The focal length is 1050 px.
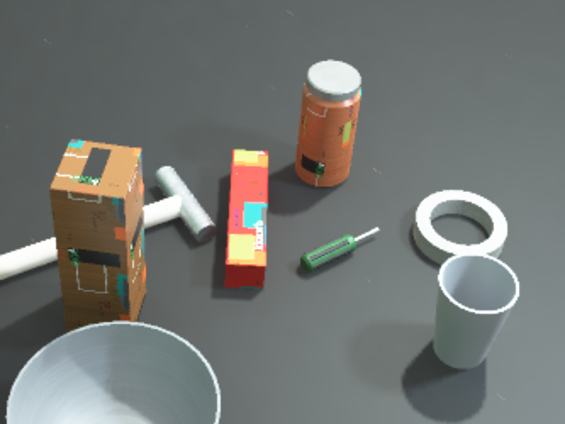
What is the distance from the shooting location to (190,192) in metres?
1.233

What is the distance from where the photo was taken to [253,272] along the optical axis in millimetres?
1139

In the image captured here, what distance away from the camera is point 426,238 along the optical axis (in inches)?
47.22

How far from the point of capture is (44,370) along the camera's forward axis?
995mm

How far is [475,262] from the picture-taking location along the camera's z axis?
3.536ft

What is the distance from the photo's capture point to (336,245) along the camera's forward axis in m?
1.184

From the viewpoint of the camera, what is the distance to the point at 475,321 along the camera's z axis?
1028 mm

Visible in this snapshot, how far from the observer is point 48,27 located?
1.477 meters
